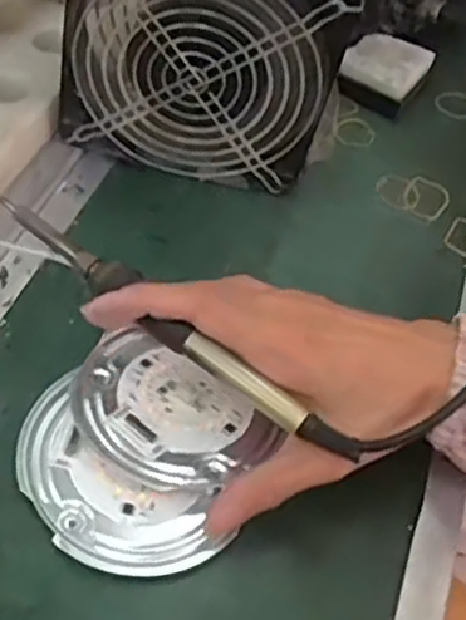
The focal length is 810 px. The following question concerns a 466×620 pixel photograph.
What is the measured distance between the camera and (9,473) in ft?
1.170

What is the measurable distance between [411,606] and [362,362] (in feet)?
0.345

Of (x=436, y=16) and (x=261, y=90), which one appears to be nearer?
(x=261, y=90)

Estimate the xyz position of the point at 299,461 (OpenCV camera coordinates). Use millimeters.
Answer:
(28, 63, 346)

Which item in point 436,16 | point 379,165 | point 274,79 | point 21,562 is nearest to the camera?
point 21,562

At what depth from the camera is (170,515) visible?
1.165 feet

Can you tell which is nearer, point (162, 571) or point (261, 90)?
point (162, 571)

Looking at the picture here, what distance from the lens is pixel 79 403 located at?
1.234ft

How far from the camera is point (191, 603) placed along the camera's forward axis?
33.8cm

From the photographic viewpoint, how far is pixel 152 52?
43.2cm

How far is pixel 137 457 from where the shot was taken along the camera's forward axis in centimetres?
35.9

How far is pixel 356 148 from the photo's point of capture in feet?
1.763

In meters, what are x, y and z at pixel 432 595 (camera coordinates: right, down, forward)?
(0.087, 0.124, 0.367)

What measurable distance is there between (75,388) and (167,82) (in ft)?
0.590

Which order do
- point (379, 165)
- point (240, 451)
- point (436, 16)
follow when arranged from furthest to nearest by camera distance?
point (436, 16)
point (379, 165)
point (240, 451)

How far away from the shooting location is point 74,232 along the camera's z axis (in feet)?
1.525

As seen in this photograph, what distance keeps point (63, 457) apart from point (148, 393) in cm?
5.0

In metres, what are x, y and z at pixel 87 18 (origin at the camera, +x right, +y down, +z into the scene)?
(-0.078, -0.157, 0.423)

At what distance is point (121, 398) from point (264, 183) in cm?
18.0

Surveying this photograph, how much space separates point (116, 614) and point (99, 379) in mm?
109

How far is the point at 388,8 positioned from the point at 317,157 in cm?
20.7

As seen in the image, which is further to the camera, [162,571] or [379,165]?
[379,165]

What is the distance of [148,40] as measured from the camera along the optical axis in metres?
0.426
